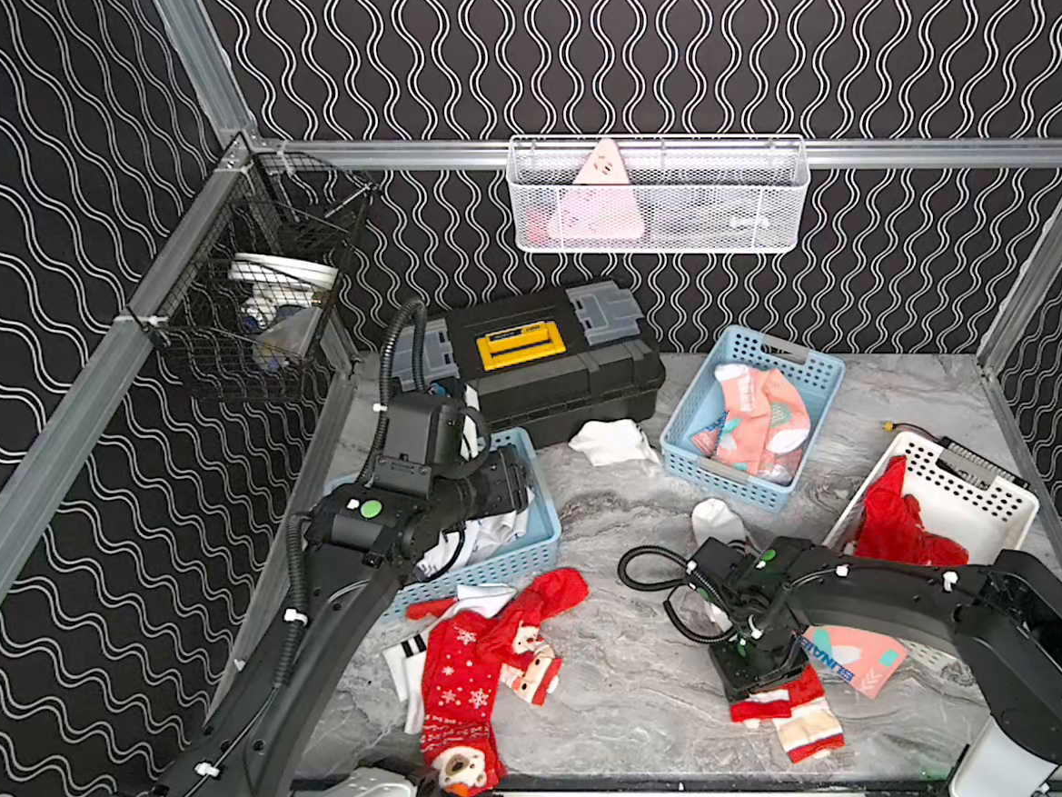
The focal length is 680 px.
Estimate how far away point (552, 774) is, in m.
0.81
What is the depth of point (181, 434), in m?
0.82
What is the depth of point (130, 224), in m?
0.74
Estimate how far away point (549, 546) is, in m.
0.92
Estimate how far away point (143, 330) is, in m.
0.71
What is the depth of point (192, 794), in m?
0.39
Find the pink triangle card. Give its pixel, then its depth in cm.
(600, 204), 88.2 cm
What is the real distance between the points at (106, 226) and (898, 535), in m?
0.99
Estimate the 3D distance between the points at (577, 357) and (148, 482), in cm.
54.1
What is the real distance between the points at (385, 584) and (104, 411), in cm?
39.2
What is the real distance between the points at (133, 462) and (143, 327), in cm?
15.0
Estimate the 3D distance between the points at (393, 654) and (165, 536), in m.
0.30
